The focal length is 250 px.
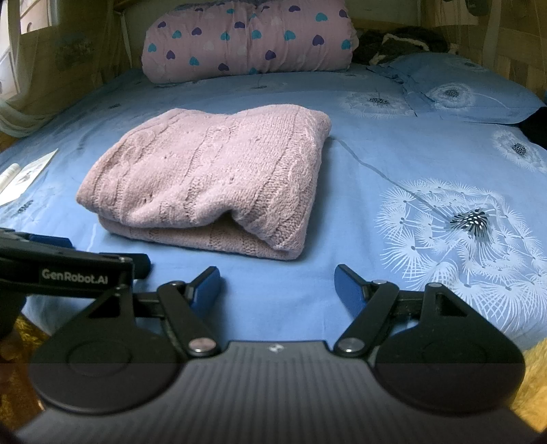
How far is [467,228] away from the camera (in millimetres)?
161

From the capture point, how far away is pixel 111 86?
120.4 cm

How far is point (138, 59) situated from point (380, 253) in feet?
6.285

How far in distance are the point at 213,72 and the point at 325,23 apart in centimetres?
47.0

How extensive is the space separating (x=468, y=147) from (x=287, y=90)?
0.479m

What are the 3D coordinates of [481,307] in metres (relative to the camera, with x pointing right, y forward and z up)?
(0.129, 0.114, -0.061)

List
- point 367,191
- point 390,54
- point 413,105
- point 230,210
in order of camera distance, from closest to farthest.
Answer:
point 230,210, point 367,191, point 413,105, point 390,54

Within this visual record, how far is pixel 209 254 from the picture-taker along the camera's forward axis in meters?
0.171

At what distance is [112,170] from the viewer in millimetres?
168

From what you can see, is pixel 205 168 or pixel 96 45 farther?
pixel 96 45

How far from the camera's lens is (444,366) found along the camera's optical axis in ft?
0.136

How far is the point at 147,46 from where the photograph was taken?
78.4 centimetres

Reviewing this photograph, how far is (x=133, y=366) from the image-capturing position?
0.143 feet

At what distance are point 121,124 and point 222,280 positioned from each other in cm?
57.9

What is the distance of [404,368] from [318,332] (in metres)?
0.084

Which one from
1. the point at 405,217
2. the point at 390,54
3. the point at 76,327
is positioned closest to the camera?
the point at 76,327

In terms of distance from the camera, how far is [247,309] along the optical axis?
13.7 centimetres

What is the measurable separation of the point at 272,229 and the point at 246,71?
91.7 centimetres

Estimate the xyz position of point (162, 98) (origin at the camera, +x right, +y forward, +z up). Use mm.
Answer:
(-387, 728, 381)

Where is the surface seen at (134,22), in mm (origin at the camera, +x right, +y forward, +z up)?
(-967, 1145, 1285)

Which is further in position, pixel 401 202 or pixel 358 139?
pixel 358 139

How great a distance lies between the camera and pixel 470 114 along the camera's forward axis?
0.394m

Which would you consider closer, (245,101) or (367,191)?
(367,191)
